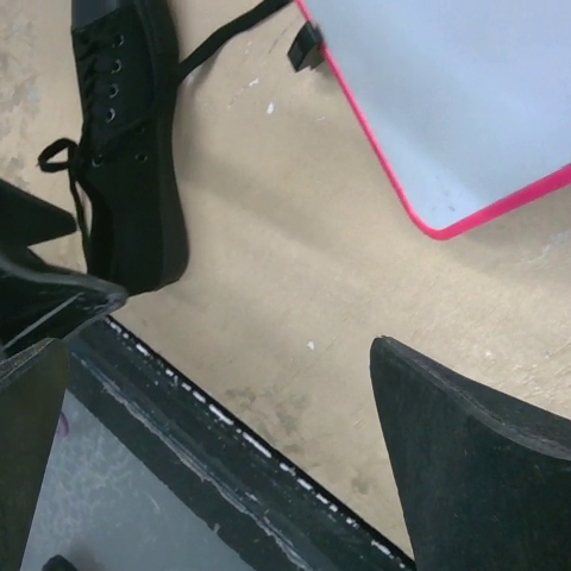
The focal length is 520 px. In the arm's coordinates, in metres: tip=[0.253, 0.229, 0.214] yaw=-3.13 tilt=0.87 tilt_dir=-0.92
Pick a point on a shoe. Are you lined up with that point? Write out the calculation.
Shoe: pixel (130, 70)
Where the gripper would land if it went straight down: (415, 255)
Offset right in the image ≈ -0.186 m
Offset up in the image ≈ 0.116 m
Image right, in the arm's axes = (cos(yaw), sin(yaw)) = (cos(-3.13), sin(-3.13)) = (-1.000, -0.012)
Image up, in the arm's axes = (-sin(yaw), cos(yaw)) = (0.012, -1.000)
Move = offset right * image right + offset up * image up = -0.186 * (-1.000, -0.012) + 0.116 * (0.012, -1.000) = (0.187, -0.114) m
Goal = tip + move = (0.253, 0.229) + (0.187, -0.114) = (0.440, 0.115) m
Length of the move = sqrt(0.187^2 + (-0.114)^2) = 0.219 m
Lined up (within 0.02 m)? 0.219 >= 0.02, so no
